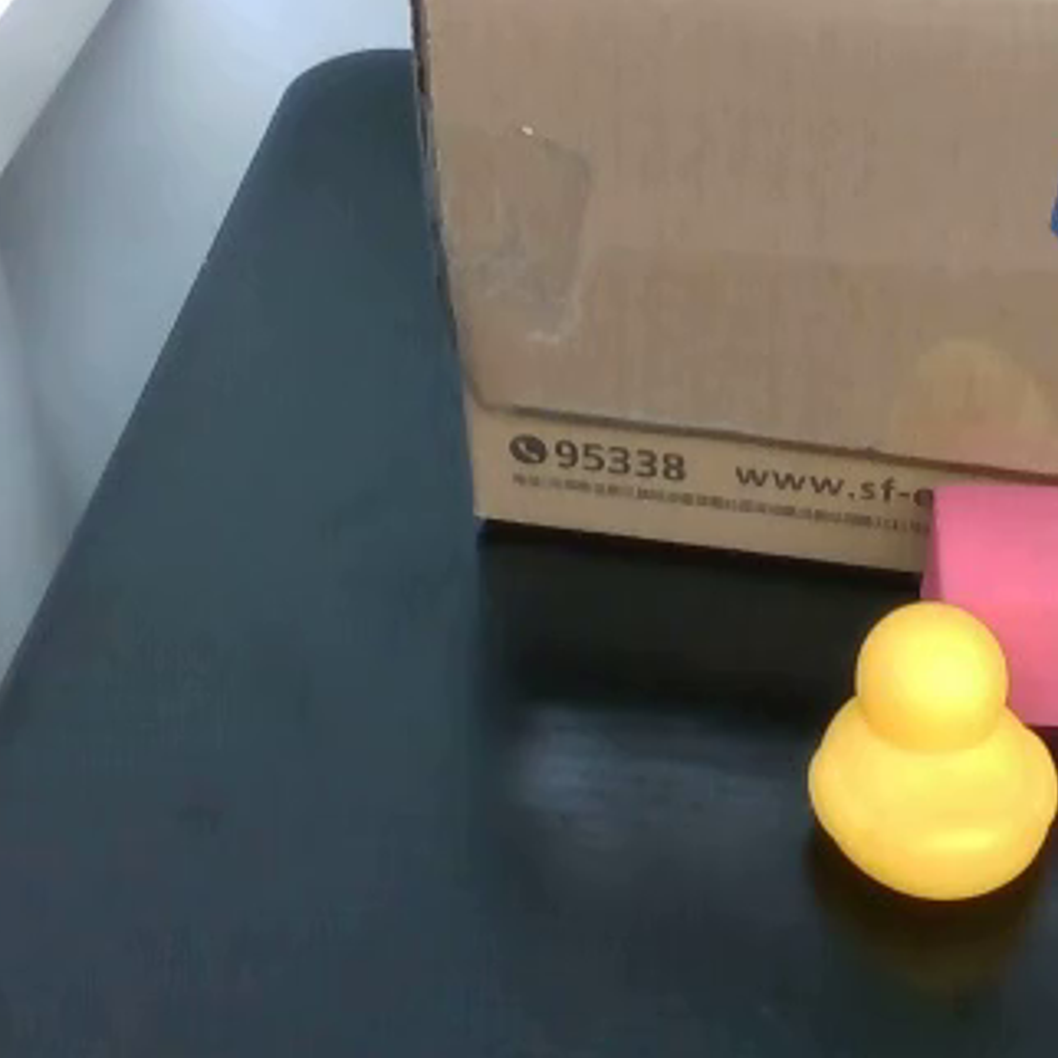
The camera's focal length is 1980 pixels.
<question>distance between the pink block located at (x=1030, y=556) and the yellow rubber duck located at (x=928, y=783)?
(A) 119 mm
(B) 56 mm
(C) 12 mm
(D) 26 mm</question>
<answer>B</answer>
<question>How wide does the hand have to open to take the yellow rubber duck located at (x=928, y=783)?
(A) 43 mm
(B) 78 mm</question>
<answer>A</answer>
<question>In this picture, how far from the camera is the pink block located at (x=1030, y=556)?
(A) 398 mm
(B) 1822 mm
(C) 3900 mm
(D) 851 mm</question>
<answer>A</answer>
<question>Estimate the distance from the camera to the yellow rubber duck located at (x=928, y=783).
(A) 367 mm
(B) 718 mm</question>
<answer>A</answer>
